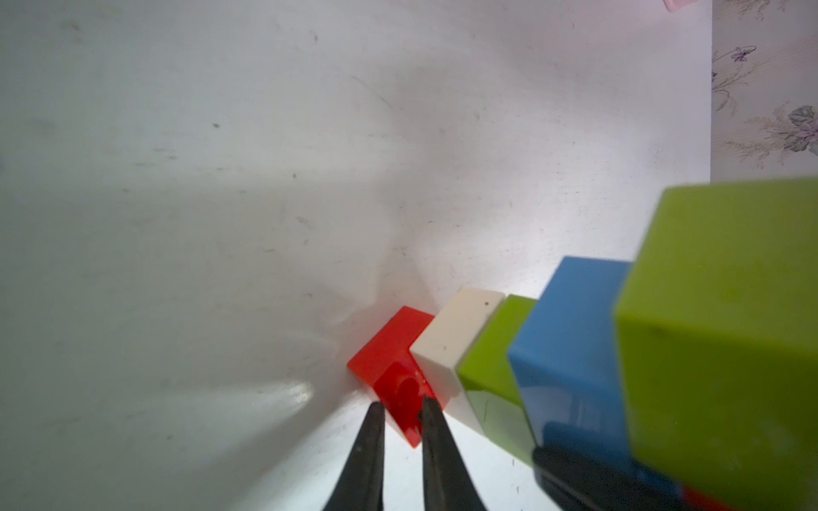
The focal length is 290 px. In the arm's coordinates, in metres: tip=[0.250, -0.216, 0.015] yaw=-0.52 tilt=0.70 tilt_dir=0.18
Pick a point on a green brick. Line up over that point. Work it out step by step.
Green brick: pixel (484, 371)
Spot straight below the gripper: (405, 413)
Offset right in the image ~ 0.012 m
Offset up in the image ~ 0.019 m
Image right, in the arm's axes = (cos(yaw), sin(yaw)) = (cos(-0.52), sin(-0.52)) = (0.868, -0.497)
Image up, in the arm's axes = (-sin(yaw), cos(yaw)) = (0.497, 0.868)
Move = offset right * image right + offset up * image up = 0.012 * (0.868, -0.497) + 0.019 * (0.497, 0.868) = (0.020, 0.011) m
New position = tip + move = (0.250, -0.216) + (0.020, 0.011) = (0.270, -0.205) m
Distance to move = sqrt(0.020**2 + 0.011**2) = 0.023 m
Already lined up (within 0.02 m)? 0.023 >= 0.02, so no
